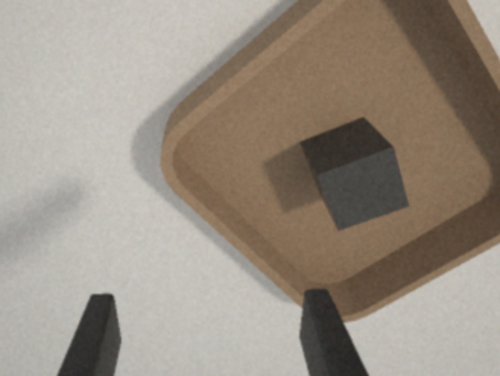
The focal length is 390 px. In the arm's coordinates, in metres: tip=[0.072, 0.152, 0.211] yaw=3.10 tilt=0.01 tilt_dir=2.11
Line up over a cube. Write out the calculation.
Cube: at (356, 172)
Going straight down, the gripper lands at: (203, 110)
Gap right in the image ≈ 0.086 m
Gap up in the image ≈ -0.023 m
Image right, in the arm's axes = (cos(yaw), sin(yaw)) = (cos(3.10), sin(3.10)) = (-0.999, 0.042)
Image up, in the arm's axes = (-sin(yaw), cos(yaw)) = (-0.042, -0.999)
Move = gap right × image right + gap up × image up = 0.086 × (-0.999, 0.042) + (-0.023) × (-0.042, -0.999) = (-0.085, 0.027) m
Target = tip + move = (0.072, 0.152) + (-0.085, 0.027) = (-0.013, 0.179) m
Distance to move = √((-0.085)² + 0.027²) = 0.089 m
Lined up to begin with (within 0.02 m)? 0.089 ≥ 0.02, so no
